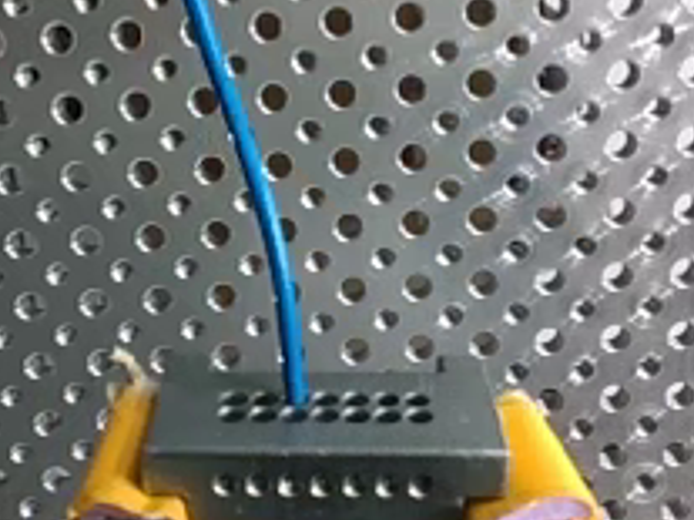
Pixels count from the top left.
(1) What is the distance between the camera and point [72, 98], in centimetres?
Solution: about 29.7 centimetres
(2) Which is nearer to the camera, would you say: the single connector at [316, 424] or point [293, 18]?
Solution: the single connector at [316, 424]
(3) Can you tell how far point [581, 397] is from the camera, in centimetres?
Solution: about 31.9 centimetres
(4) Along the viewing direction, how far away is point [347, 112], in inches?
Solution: about 11.6 inches
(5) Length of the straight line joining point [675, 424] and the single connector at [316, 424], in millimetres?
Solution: about 225 millimetres
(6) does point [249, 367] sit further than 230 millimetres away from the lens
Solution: yes
